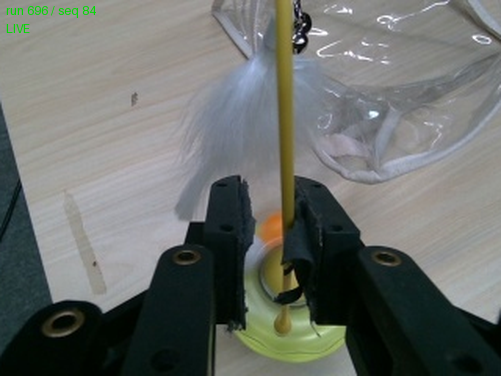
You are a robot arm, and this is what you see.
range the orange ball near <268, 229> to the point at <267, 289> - 37 mm
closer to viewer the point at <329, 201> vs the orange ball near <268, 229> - The point at <329, 201>
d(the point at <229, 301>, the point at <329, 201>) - 38 mm
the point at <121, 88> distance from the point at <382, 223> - 258 mm
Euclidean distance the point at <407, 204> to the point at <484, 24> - 233 mm
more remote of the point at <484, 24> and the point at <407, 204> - The point at <484, 24>
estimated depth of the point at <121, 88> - 310 mm
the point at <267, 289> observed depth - 192 mm
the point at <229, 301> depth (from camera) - 82 mm
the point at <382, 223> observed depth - 272 mm
